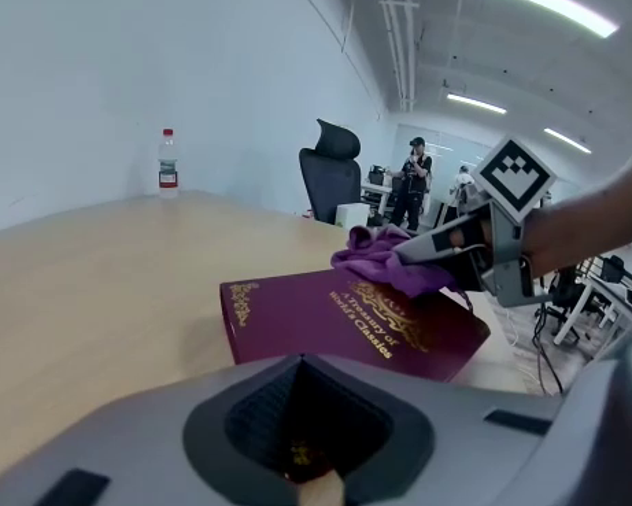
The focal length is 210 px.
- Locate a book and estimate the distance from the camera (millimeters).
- (336, 317), 160mm
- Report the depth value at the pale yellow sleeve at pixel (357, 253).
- Not found
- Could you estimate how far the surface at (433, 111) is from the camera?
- 3879mm
